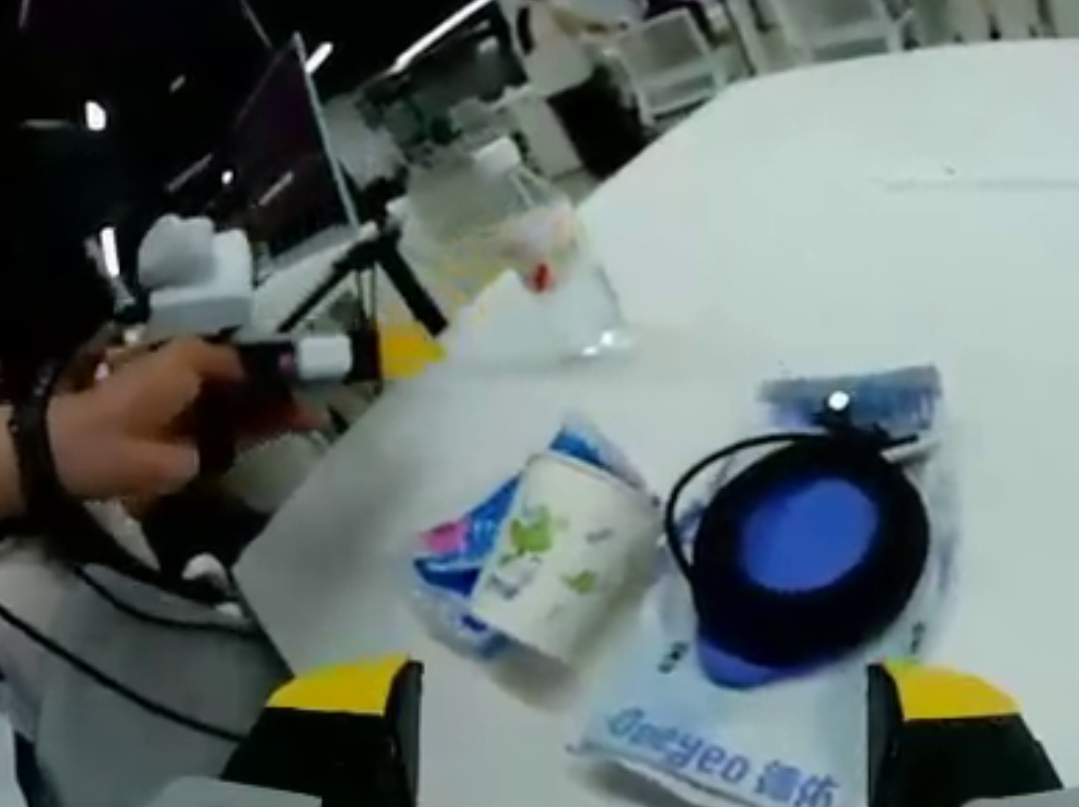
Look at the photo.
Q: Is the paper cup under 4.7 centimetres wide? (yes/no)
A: no
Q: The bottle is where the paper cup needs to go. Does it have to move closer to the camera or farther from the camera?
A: farther
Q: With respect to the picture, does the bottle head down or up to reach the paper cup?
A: down
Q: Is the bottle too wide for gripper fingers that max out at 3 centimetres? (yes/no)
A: yes
